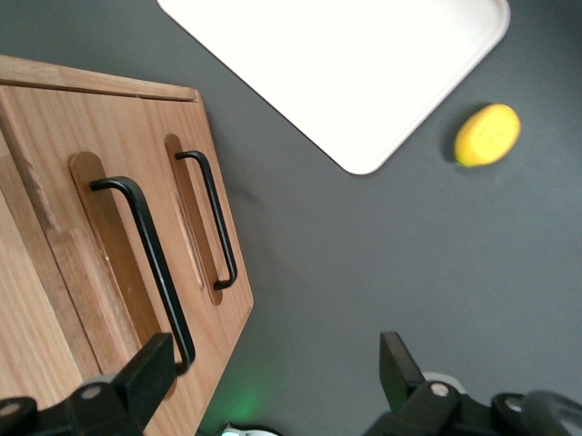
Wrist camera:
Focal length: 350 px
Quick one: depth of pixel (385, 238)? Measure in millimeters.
519 mm
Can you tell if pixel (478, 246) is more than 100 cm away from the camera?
No
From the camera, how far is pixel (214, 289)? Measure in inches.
16.9 in
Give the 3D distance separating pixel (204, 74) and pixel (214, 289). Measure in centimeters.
29.7 cm
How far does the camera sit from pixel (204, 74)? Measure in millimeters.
488 mm
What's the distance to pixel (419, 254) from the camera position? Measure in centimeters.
51.9 cm
